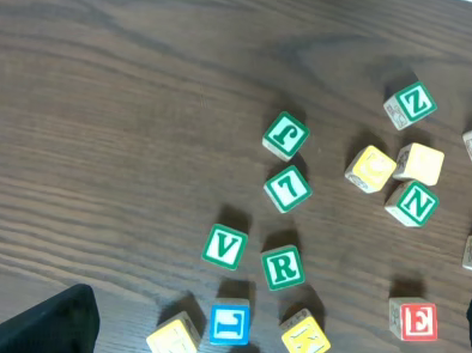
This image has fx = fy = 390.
Could you tell me whether the red-edged block at <413, 326> would fit into a gap 2.3 cm wide?

No

